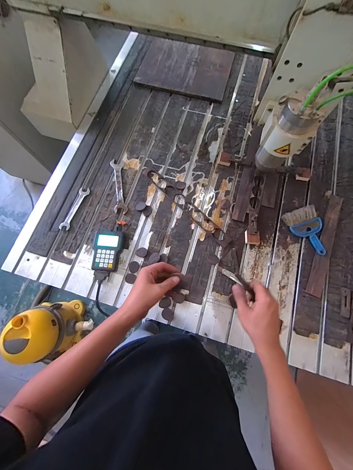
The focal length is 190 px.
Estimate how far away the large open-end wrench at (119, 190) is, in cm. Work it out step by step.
Opposite edges: (113, 159), (118, 213)
Physical span parallel to the image plane ~ 22.6 cm
Span in the image = sqrt((118 - 113)**2 + (213 - 159)**2) = 54 px
Depth = focal length * physical span / span in the image = 190 * 22.6 / 54 = 79.5 cm
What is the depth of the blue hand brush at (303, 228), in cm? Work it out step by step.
Opposite edges: (297, 208), (322, 255)
Physical span parallel to the image plane ~ 20.4 cm
Span in the image = sqrt((322 - 297)**2 + (255 - 208)**2) = 53 px
Depth = focal length * physical span / span in the image = 190 * 20.4 / 53 = 73.1 cm
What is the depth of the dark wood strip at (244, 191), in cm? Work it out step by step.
Opposite edges: (250, 167), (237, 221)
Physical span parallel to the image plane ~ 22.5 cm
Span in the image = sqrt((250 - 237)**2 + (221 - 167)**2) = 56 px
Depth = focal length * physical span / span in the image = 190 * 22.5 / 56 = 76.3 cm
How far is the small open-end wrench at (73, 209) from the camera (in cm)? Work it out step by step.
Opposite edges: (87, 187), (63, 230)
Physical span parallel to the image plane ~ 19.8 cm
Span in the image = sqrt((87 - 63)**2 + (230 - 187)**2) = 49 px
Depth = focal length * physical span / span in the image = 190 * 19.8 / 49 = 76.8 cm
